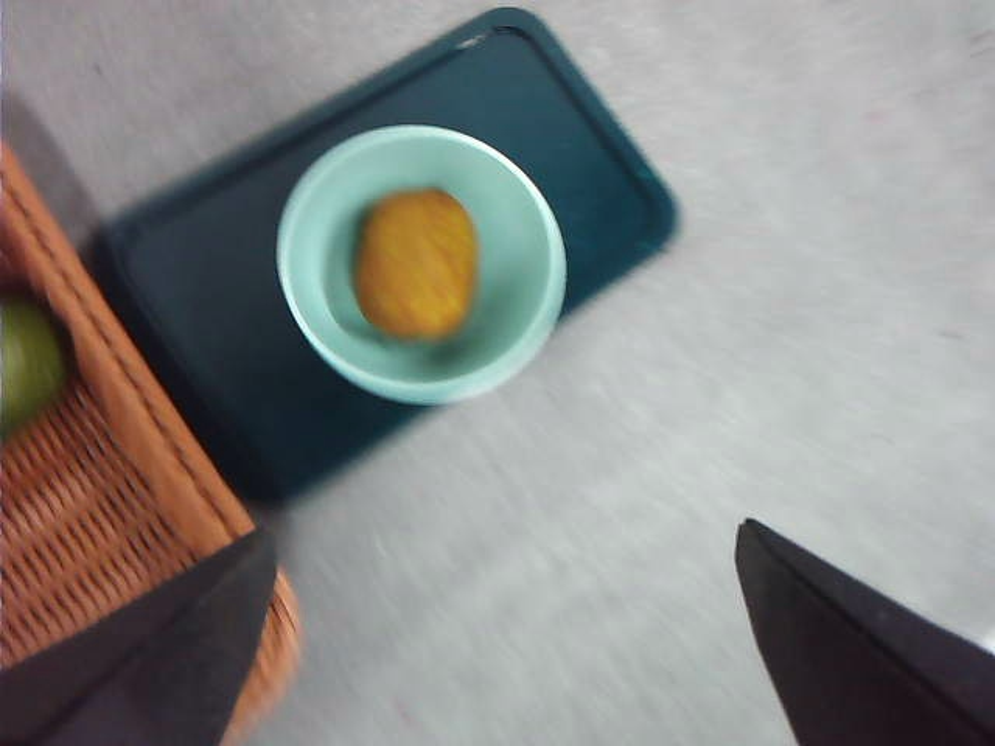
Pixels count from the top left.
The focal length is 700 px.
In the image, the sideways direction away from the green fruit at (33, 364) for the gripper is right.
Between the basket at (115, 501) and the bowl at (513, 317), the one farther from the gripper's fingertips is the basket.
Toward the basket at (115, 501), the green fruit at (33, 364) must move in the image in this vertical direction: down.
